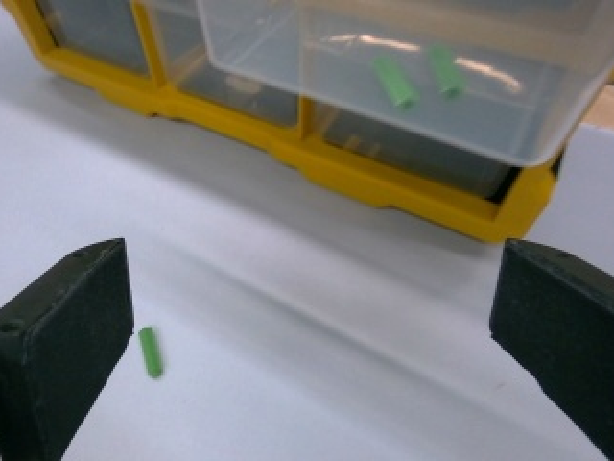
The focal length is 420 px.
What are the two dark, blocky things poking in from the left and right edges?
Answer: Gripper fingers
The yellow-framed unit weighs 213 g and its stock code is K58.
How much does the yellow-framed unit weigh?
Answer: The yellow-framed unit weighs 213 g.
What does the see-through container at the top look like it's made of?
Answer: It looks like it's made of clear plastic.
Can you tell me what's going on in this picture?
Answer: A gripper is above a pale surface with a small green stick on it, facing a yellow-framed drawer unit whose open see-through drawer holds two more green pieces.
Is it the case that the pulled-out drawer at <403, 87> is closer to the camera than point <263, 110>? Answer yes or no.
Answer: Yes
